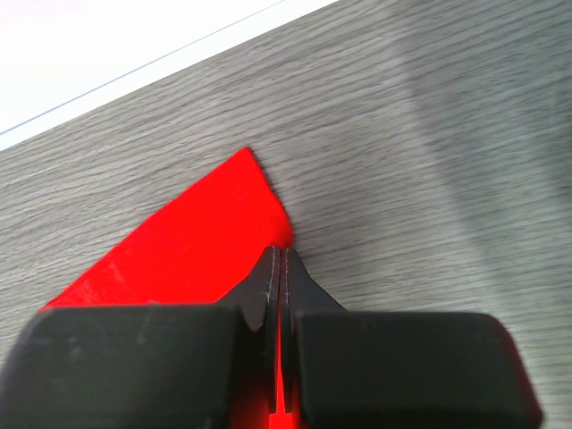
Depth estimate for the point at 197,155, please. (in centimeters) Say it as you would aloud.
sixteen centimetres

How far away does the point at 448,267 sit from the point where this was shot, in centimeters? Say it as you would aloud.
thirteen centimetres

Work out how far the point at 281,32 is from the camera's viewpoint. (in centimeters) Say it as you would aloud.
fifteen centimetres

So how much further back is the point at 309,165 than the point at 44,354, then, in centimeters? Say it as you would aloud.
eleven centimetres

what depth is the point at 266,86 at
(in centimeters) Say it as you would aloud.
fifteen centimetres

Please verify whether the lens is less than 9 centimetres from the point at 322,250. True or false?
false

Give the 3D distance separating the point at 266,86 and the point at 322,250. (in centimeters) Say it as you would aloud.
seven centimetres

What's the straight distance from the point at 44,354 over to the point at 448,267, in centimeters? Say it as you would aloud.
thirteen centimetres

